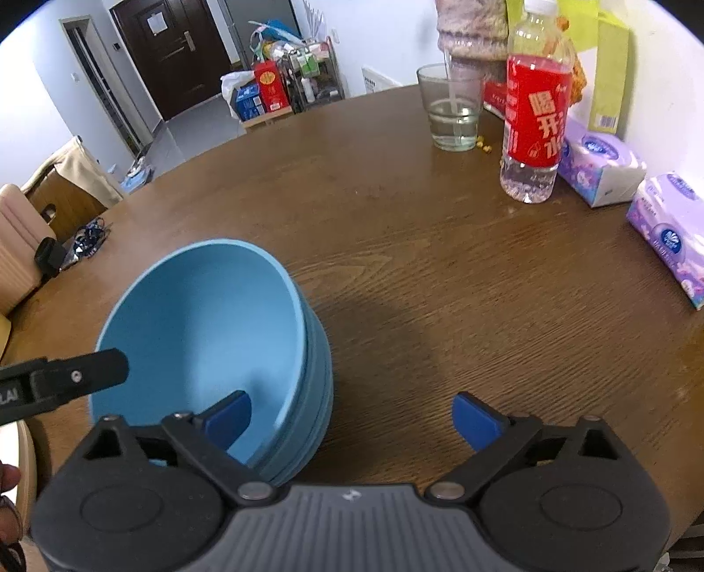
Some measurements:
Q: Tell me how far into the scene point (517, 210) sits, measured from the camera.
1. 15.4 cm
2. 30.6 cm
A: 2. 30.6 cm
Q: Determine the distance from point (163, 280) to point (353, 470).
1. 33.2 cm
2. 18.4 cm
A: 2. 18.4 cm
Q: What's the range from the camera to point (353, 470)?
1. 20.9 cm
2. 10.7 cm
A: 1. 20.9 cm
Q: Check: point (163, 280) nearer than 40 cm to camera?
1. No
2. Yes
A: 2. Yes
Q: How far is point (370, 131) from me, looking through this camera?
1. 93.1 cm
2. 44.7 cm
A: 2. 44.7 cm
